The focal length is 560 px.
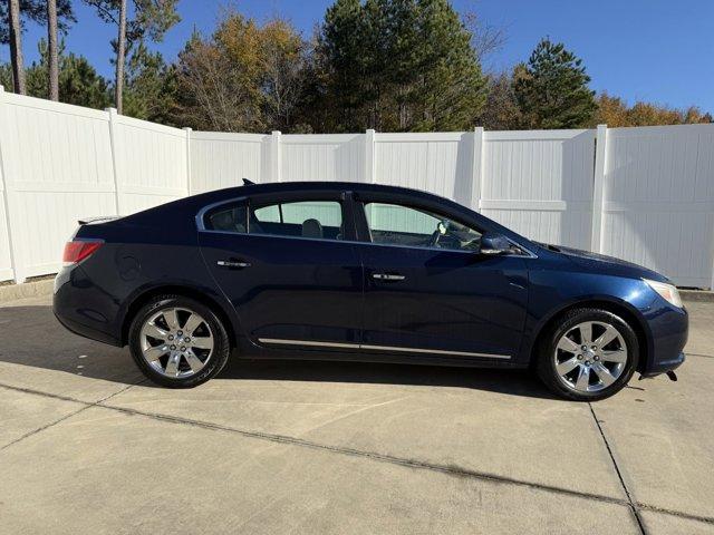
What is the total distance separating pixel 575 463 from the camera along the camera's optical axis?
10.6 feet

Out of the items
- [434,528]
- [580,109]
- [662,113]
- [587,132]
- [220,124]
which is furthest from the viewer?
[662,113]

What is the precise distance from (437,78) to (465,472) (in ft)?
77.7

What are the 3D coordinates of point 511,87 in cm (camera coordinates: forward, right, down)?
(3338, 921, -1074)

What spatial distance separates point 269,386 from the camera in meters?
4.39

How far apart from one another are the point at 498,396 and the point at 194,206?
2.73 meters

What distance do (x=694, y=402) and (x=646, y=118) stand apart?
5072 centimetres

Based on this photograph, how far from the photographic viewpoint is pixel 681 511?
109 inches

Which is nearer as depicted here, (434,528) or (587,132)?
(434,528)

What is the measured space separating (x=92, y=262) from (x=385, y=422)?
8.31ft

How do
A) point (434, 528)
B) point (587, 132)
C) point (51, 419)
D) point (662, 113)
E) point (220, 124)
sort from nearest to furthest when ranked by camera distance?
1. point (434, 528)
2. point (51, 419)
3. point (587, 132)
4. point (220, 124)
5. point (662, 113)

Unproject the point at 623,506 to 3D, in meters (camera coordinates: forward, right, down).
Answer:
(2.79, 1.33, 1.19)

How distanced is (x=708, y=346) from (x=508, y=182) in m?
4.17

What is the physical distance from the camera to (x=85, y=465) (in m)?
3.12

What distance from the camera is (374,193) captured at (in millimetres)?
4258

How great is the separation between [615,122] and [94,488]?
1911 inches

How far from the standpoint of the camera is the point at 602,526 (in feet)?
8.61

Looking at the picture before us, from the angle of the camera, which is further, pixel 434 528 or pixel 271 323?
pixel 271 323

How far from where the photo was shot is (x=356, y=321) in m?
4.08

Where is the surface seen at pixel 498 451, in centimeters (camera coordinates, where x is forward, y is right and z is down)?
(334, 84, 110)

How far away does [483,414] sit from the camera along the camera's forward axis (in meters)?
3.88

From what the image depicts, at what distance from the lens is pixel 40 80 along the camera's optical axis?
23.4 m

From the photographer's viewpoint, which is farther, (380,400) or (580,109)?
(580,109)
